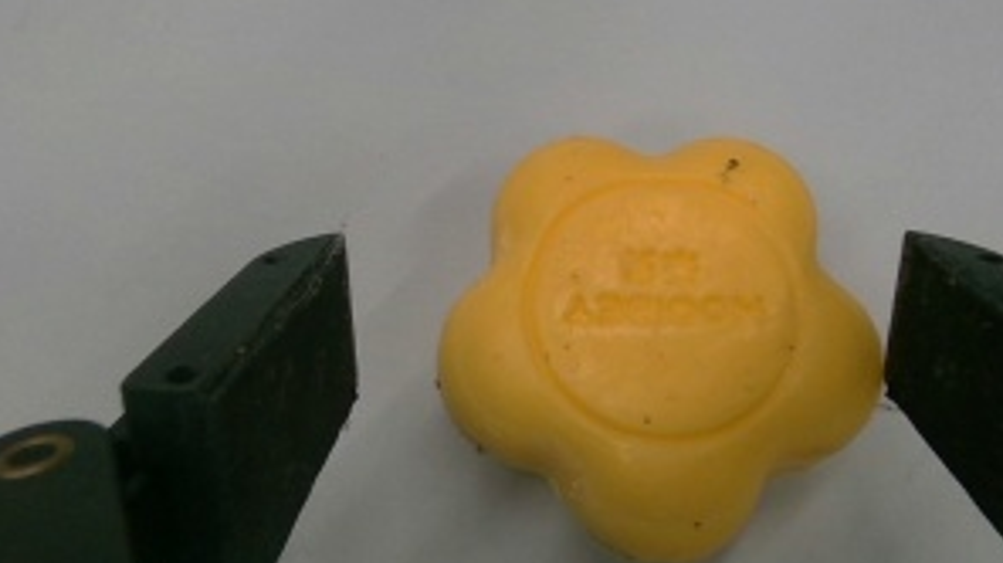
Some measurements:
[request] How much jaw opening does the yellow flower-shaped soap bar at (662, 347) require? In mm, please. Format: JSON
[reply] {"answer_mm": 60}
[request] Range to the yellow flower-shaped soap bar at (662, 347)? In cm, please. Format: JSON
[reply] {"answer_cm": 10}
